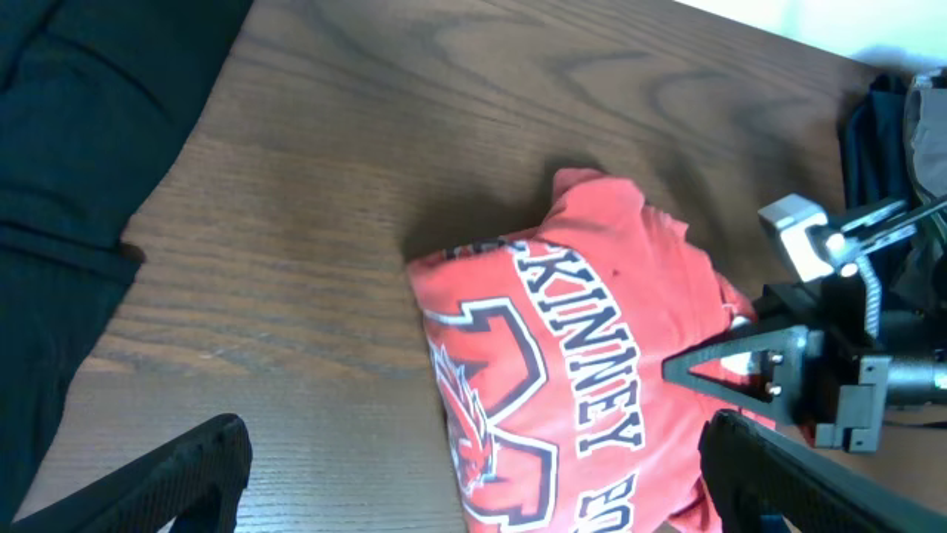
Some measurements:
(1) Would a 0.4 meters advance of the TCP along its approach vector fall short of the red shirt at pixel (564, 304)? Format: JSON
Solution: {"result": false}
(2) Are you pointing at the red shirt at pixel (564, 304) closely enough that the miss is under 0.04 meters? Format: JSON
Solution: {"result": false}
